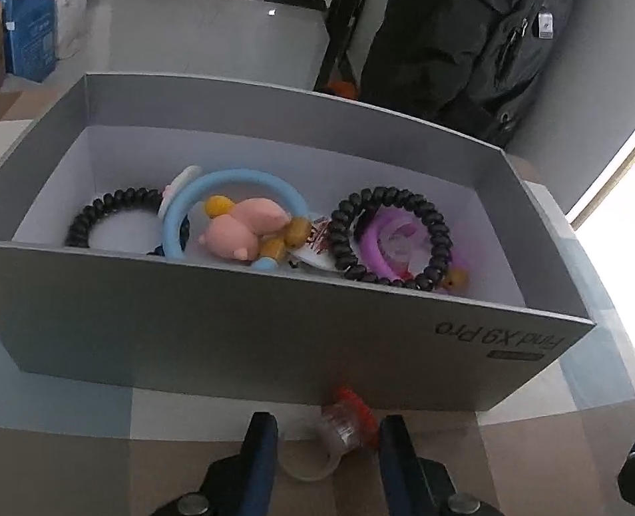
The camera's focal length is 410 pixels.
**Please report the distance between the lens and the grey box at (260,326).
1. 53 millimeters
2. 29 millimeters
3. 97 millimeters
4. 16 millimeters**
3

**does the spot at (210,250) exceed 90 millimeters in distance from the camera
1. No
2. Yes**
2

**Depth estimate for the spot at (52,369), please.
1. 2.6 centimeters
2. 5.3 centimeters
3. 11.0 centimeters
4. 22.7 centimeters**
3

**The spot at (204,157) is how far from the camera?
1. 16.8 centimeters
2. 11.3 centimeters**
1

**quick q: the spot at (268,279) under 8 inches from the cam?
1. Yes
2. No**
1

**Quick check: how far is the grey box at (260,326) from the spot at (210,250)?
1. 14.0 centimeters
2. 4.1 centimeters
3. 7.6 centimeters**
3

